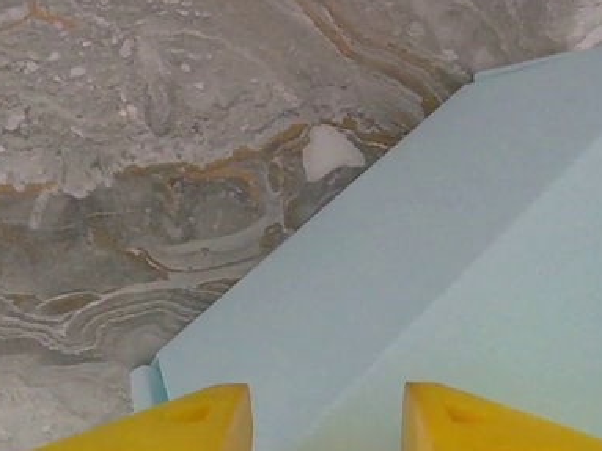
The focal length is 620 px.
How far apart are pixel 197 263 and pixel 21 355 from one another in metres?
0.057

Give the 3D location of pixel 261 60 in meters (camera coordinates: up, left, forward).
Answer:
(0.053, 0.013, 0.197)

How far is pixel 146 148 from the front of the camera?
0.189 metres

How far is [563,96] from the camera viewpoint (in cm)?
14.3

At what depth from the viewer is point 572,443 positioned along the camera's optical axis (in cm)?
7.0

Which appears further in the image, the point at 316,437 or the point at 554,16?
the point at 554,16

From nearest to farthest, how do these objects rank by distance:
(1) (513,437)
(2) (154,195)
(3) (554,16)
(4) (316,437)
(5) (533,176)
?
(1) (513,437), (4) (316,437), (5) (533,176), (2) (154,195), (3) (554,16)

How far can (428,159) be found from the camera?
173 mm

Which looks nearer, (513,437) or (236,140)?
(513,437)

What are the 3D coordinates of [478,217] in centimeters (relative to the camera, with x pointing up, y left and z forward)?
(0.2, -3.6, 12.3)

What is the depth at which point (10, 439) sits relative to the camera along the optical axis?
187 millimetres

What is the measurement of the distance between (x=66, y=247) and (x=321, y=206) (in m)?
0.081

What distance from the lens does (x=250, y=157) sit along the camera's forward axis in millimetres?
199

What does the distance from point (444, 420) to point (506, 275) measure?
0.039 metres

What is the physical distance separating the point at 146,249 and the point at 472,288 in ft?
0.377

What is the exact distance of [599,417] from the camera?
9.6 cm

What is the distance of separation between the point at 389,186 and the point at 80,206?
0.092m

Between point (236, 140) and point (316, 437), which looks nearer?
point (316, 437)

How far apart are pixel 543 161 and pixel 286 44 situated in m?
0.103

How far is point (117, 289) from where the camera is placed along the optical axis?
0.628 feet

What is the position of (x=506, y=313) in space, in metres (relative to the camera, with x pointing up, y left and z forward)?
(-0.015, -0.035, 0.105)

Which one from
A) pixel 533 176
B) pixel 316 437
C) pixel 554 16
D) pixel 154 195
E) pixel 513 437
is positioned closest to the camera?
pixel 513 437

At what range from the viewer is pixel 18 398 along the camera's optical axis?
18.6 centimetres
